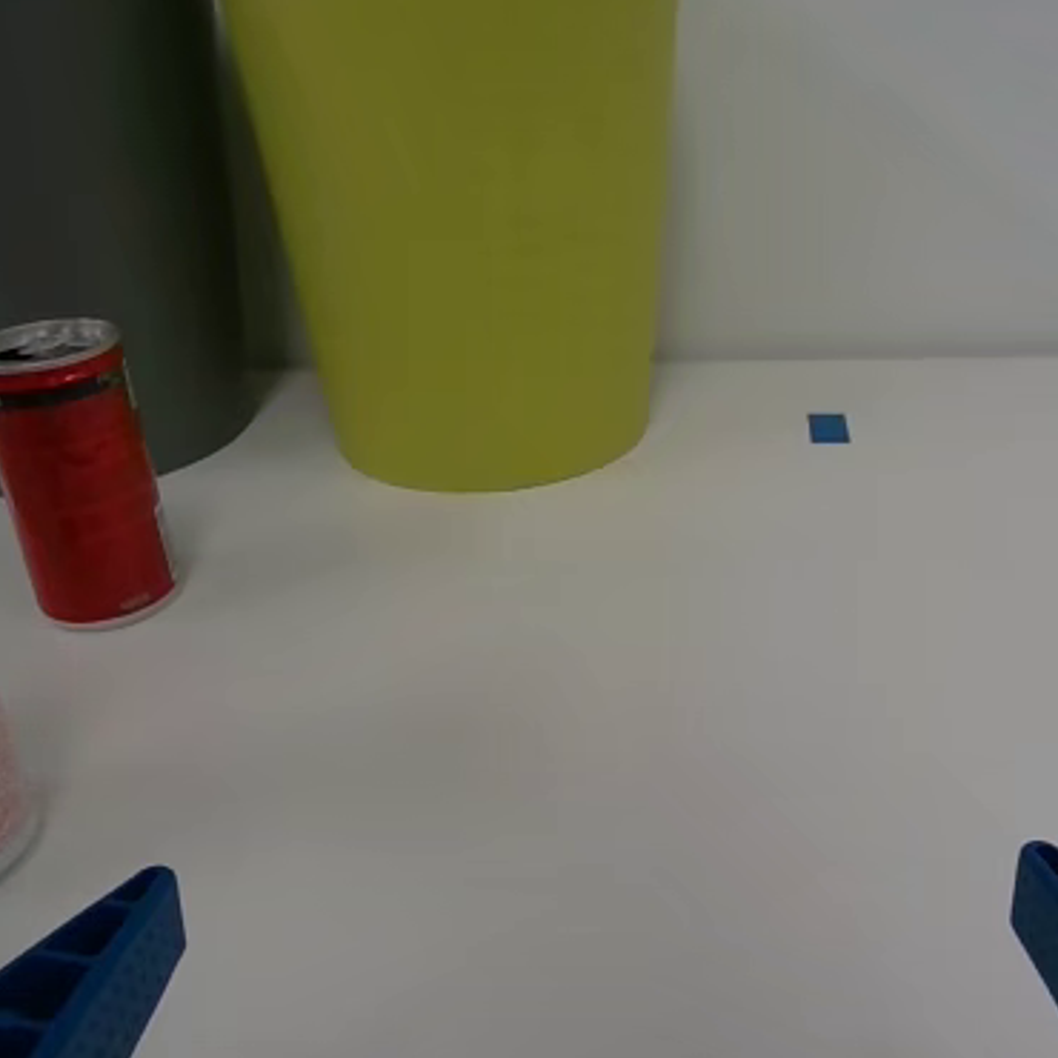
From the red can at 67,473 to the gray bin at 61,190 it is 14.3 centimetres.
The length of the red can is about 11.1 centimetres.
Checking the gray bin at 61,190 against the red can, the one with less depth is the red can.
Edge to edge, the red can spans 5.1 centimetres.
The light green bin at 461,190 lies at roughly 43.8 centimetres from the camera.
